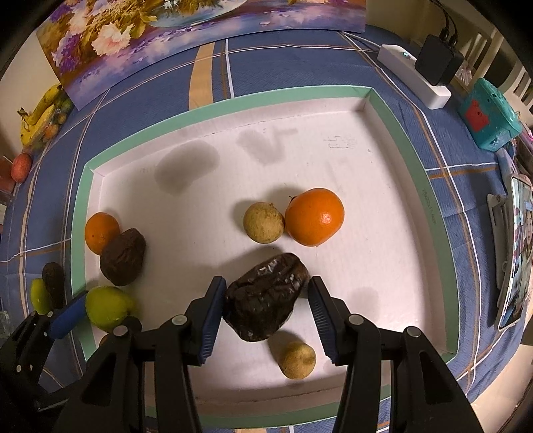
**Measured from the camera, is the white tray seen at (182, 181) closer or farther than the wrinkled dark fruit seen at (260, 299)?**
farther

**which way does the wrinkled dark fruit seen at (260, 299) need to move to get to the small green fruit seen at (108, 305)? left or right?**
left

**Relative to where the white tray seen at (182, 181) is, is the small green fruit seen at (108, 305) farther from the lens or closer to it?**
closer

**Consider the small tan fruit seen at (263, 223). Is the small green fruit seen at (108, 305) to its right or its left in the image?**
left

